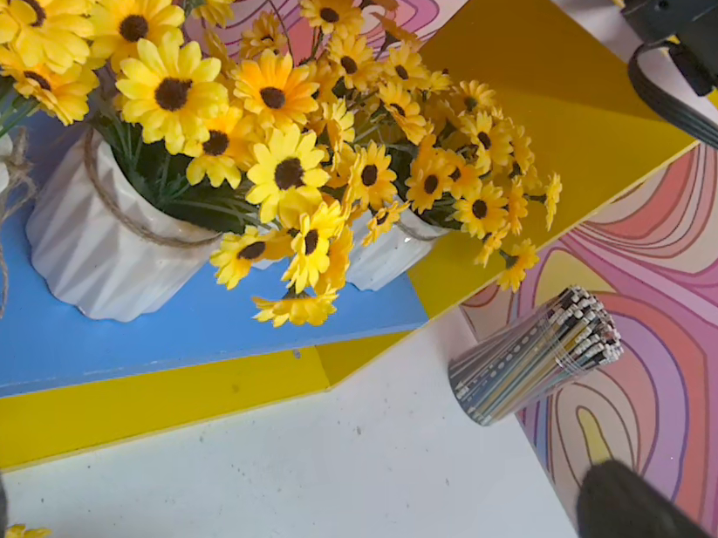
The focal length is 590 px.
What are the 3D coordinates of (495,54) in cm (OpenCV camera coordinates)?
(11.3, -17.0, 48.6)

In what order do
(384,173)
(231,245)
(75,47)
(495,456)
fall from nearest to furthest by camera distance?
(75,47), (231,245), (384,173), (495,456)

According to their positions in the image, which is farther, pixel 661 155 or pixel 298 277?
pixel 661 155

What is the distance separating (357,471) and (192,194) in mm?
387

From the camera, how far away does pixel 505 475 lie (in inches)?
30.12

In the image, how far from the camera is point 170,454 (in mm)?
457

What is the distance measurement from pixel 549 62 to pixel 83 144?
0.357 m

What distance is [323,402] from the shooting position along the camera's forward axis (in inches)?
23.64

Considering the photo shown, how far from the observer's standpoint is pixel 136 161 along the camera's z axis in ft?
0.856

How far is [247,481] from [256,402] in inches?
2.40

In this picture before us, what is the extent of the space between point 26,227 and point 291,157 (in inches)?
6.05

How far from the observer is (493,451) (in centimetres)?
77.2

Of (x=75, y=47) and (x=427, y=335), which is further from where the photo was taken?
(x=427, y=335)

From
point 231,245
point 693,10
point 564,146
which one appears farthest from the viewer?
point 564,146

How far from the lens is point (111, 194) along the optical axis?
24.9cm

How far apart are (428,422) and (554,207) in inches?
13.10

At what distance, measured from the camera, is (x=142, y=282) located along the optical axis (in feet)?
0.921

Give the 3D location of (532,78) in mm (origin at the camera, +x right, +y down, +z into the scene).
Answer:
(136, -144, 469)

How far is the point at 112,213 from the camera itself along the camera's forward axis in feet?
0.831

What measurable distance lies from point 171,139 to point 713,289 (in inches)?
30.24

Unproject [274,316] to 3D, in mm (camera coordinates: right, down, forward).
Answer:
(-39, 18, 267)

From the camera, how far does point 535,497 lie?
78.4 cm

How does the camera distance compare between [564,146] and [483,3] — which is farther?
[483,3]
